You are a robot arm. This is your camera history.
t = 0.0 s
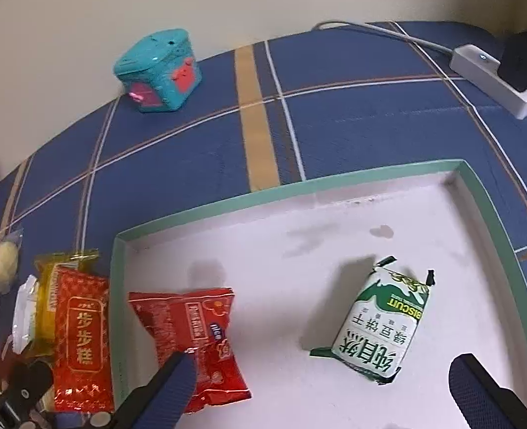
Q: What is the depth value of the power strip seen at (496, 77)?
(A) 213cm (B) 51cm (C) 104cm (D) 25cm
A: D
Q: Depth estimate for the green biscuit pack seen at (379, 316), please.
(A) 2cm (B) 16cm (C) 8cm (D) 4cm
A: B
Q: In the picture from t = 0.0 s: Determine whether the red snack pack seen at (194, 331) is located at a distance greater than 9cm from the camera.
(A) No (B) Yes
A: B
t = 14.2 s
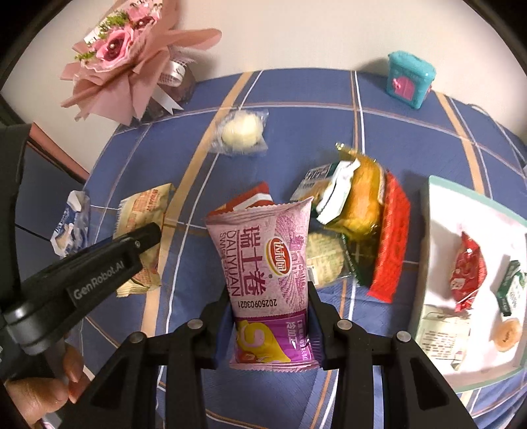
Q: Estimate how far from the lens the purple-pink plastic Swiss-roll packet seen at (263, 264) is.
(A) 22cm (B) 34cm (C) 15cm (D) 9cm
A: D
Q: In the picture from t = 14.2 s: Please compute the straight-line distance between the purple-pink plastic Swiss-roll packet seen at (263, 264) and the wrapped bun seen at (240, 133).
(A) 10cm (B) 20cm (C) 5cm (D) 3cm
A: B
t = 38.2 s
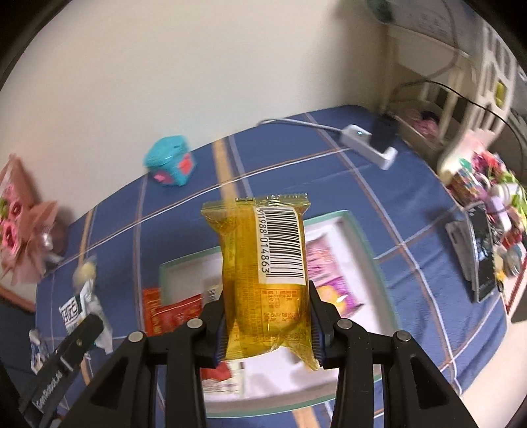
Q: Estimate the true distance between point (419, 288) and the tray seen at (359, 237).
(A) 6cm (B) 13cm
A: B
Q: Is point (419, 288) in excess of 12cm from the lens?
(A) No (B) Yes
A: B
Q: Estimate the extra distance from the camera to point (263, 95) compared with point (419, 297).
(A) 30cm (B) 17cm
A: B
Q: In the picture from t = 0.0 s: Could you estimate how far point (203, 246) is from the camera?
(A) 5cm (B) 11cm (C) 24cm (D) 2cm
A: C
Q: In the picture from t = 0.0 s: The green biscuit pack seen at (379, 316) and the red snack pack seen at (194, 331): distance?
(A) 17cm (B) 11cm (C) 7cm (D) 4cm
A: B
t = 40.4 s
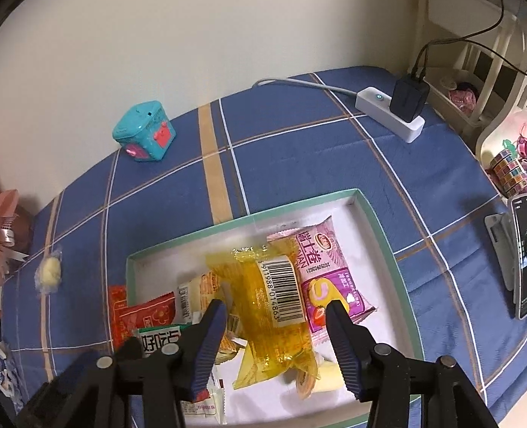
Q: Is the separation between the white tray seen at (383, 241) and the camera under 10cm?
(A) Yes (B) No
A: B
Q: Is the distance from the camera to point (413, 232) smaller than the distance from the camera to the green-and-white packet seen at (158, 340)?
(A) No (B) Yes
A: A
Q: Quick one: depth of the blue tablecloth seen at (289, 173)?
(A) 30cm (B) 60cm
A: A
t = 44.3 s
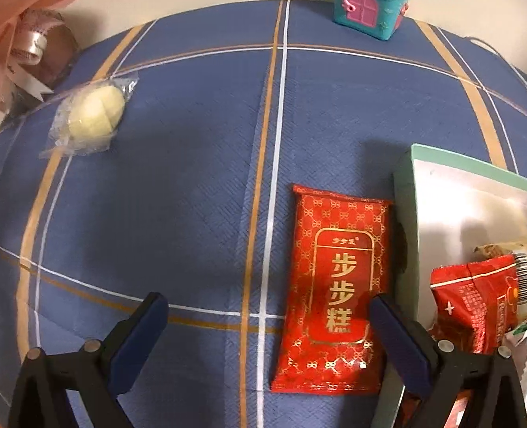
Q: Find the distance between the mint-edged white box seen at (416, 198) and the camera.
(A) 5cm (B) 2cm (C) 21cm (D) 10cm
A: D
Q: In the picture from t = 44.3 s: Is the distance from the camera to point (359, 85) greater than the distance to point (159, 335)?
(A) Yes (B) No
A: A
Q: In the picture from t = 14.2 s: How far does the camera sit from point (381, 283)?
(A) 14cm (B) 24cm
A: A
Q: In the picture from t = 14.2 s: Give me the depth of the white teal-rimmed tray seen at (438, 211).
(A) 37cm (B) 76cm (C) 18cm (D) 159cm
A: C
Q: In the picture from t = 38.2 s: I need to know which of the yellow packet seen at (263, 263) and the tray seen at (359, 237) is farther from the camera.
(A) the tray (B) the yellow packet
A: A
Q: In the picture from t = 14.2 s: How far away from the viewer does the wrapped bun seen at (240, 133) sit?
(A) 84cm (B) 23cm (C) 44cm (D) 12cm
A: B
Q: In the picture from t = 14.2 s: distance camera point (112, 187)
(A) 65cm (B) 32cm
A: B
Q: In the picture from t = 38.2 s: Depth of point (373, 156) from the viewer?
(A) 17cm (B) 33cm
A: B
